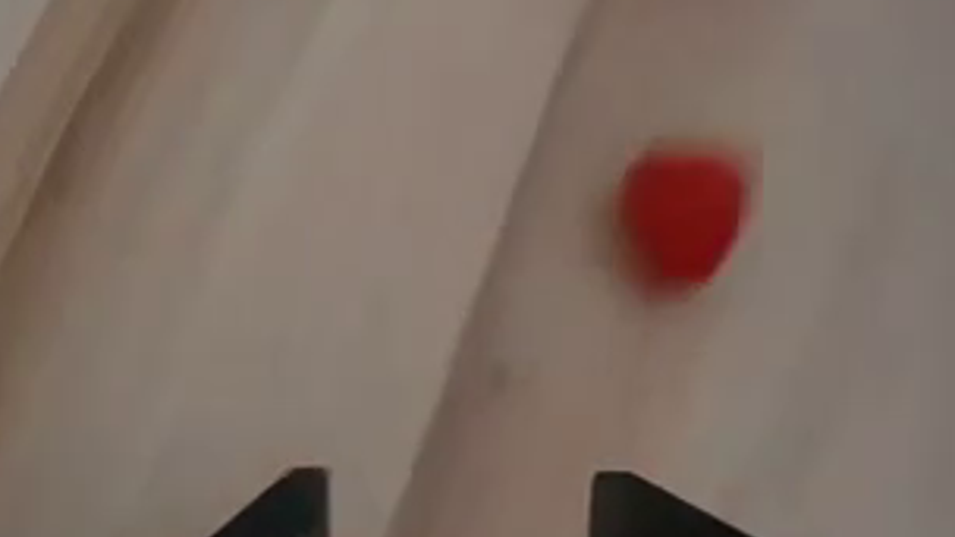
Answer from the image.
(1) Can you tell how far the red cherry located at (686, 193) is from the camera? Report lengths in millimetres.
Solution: ~184 mm
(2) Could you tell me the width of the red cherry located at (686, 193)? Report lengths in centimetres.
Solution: ~2.2 cm
